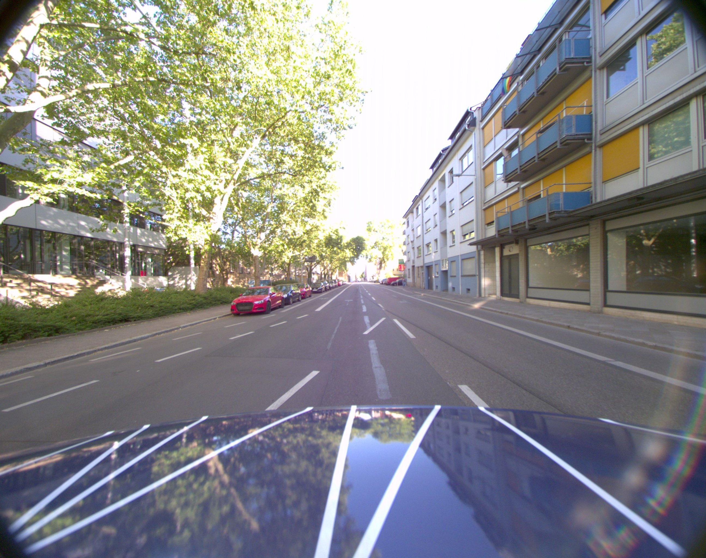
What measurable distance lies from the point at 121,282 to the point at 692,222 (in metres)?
34.2

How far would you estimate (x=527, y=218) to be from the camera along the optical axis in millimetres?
10478

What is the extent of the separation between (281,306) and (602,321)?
14.3 m

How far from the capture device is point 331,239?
32.3 meters

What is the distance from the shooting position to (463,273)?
20.6m

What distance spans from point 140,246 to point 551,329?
32.8 m

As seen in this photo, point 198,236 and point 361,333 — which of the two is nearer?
point 361,333

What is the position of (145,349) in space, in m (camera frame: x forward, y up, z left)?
(6.95, -1.90, 5.84)

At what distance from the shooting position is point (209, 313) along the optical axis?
13.3 metres

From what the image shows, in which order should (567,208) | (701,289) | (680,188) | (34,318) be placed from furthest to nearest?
(701,289) > (567,208) > (34,318) > (680,188)

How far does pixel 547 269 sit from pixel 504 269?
7.38ft

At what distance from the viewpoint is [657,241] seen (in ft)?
41.6

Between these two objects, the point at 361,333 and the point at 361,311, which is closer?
the point at 361,333

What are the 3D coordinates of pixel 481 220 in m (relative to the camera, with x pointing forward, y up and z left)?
(17.12, 4.20, -8.77)

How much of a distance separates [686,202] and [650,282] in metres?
9.27

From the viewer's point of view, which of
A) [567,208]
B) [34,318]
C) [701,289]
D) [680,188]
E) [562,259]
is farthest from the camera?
[701,289]

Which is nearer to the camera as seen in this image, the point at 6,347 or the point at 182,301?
the point at 6,347

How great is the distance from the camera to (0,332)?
6.07 meters

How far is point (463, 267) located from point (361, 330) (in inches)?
615

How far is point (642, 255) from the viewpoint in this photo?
41.7 feet

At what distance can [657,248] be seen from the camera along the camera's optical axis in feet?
41.6

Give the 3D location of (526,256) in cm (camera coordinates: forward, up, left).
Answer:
(1283, 131, -892)

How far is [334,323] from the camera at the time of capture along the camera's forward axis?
970cm
